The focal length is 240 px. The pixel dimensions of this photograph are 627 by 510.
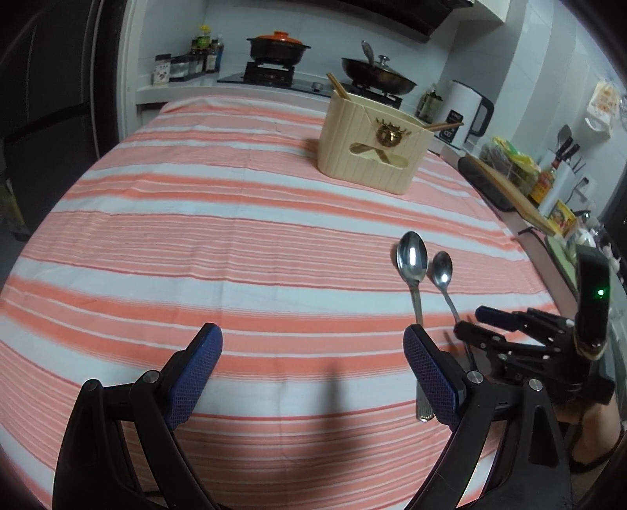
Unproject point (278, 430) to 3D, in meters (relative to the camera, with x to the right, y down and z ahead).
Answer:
(-0.021, 0.107, 0.123)

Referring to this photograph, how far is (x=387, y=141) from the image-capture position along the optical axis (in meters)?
0.31

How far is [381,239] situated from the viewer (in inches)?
11.06

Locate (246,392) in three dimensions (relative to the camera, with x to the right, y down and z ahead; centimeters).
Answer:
(-4.2, 8.6, 13.6)

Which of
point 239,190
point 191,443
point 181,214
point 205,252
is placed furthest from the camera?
point 239,190

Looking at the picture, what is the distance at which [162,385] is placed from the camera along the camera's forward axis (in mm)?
63

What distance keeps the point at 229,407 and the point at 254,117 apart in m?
0.57

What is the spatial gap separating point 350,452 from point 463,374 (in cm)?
10.3

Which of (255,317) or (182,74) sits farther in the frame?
(182,74)

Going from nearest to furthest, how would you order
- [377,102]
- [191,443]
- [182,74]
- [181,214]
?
[191,443]
[181,214]
[377,102]
[182,74]

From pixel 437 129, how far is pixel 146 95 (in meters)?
0.77

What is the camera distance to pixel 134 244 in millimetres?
187

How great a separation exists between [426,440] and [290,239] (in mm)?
222

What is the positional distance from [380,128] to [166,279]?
0.32m

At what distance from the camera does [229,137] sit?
1.257 feet

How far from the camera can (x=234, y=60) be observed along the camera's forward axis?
83.9 centimetres

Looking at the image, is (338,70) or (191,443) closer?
(191,443)

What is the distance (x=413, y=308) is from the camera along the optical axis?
0.22 m

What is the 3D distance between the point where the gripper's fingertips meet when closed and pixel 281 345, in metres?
0.05

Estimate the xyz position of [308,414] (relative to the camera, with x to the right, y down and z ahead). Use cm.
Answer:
(-0.2, 10.1, 13.5)

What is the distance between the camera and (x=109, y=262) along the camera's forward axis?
0.17 m

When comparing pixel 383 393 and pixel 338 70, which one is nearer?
pixel 383 393

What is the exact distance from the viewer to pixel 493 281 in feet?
0.95

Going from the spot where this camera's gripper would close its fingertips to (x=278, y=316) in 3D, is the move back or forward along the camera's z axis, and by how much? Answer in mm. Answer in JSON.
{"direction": "forward", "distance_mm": 51}

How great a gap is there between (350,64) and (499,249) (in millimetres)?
807

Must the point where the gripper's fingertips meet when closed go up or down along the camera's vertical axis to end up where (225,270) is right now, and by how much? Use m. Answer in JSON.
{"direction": "up", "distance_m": 0.026}

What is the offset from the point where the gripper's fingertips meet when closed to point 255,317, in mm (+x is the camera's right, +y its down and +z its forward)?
(-42, 9, 45)
